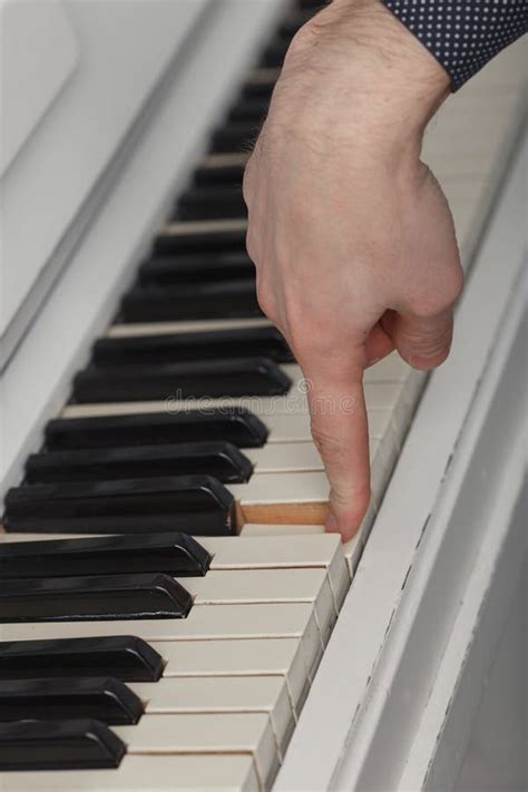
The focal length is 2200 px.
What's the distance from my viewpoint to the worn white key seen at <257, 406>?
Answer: In this image, the depth of the worn white key seen at <257, 406> is roughly 95.4 cm.
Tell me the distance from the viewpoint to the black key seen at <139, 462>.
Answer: The range from the camera to the black key seen at <139, 462> is 91.8 cm.
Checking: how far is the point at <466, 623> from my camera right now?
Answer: The z-distance from the camera to the point at <466, 623> is 90.2 cm.
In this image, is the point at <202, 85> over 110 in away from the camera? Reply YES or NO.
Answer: NO
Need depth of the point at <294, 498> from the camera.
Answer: Seen from the camera, the point at <294, 498> lies at a depth of 89.1 cm.
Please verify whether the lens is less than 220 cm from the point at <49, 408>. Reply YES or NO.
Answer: YES
